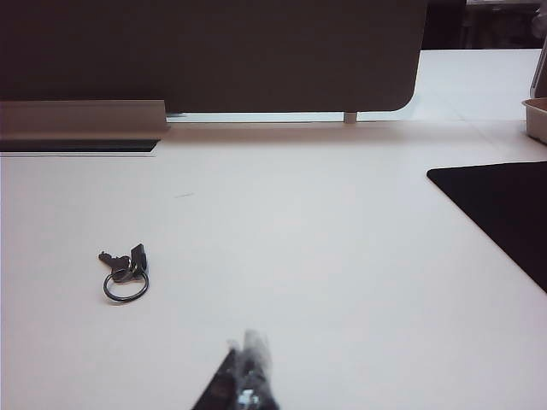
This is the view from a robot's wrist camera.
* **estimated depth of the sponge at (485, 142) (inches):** Not found.
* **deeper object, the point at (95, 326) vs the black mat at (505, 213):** black mat at (505, 213)
